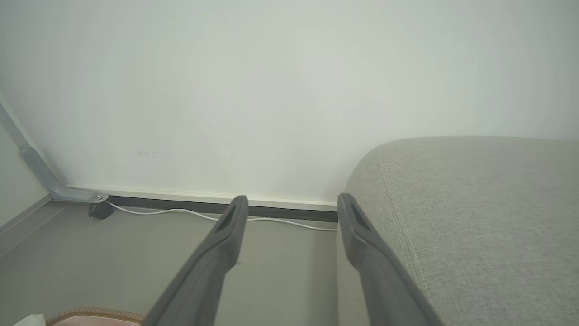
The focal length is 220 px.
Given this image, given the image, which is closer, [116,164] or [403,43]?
[403,43]

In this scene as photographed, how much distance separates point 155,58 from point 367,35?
1.471 feet

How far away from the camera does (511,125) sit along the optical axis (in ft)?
1.533

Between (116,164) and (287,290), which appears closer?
(287,290)

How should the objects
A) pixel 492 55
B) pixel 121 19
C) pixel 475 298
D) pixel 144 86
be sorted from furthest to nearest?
pixel 144 86, pixel 121 19, pixel 492 55, pixel 475 298

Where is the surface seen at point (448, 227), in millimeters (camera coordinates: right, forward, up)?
(141, 196, -42)

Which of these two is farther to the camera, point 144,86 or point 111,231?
point 111,231

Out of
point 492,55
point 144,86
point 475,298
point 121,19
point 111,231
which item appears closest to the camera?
point 475,298

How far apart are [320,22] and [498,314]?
0.473m

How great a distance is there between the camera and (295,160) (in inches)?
23.64

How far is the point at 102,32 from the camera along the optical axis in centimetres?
47.0

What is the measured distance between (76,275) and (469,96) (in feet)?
3.370

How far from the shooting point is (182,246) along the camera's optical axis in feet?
2.092

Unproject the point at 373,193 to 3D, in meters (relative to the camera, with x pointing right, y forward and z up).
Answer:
(0.110, 0.292, -0.017)

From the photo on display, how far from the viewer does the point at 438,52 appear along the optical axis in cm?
41.1

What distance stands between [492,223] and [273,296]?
45.3 cm

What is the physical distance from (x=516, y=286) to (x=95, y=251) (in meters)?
0.878

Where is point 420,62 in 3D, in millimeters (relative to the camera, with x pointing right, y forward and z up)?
(252, 424, 226)

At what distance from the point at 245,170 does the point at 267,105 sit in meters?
0.203

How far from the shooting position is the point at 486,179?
0.233 meters

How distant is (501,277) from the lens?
149 mm

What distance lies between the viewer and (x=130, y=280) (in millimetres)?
553

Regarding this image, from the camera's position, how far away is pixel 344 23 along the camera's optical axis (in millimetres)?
406
